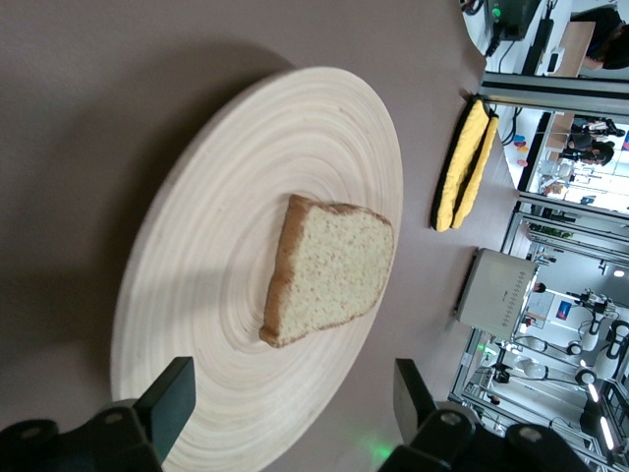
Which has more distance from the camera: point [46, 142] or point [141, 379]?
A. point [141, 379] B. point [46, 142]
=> A.
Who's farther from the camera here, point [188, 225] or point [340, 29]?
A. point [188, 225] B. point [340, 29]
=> B.
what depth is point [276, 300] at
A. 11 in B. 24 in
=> A.
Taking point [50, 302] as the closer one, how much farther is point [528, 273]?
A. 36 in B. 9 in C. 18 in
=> A.
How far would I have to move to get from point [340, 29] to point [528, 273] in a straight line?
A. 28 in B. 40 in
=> B.
